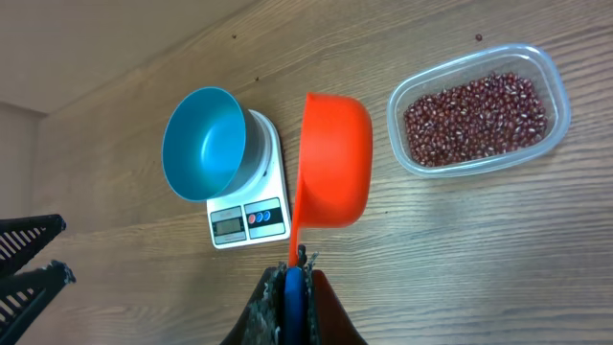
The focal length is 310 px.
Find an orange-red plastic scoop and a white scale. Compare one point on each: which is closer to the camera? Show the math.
Orange-red plastic scoop: at (335, 159), depth: about 10.2 cm
White scale: at (247, 214), depth: about 49.2 cm
Depths: 10.2 < 49.2
Closer: orange-red plastic scoop
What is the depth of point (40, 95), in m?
0.822
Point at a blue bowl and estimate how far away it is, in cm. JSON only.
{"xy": [209, 134], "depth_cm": 52.2}
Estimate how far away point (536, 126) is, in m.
0.305
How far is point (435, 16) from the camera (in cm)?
41.5
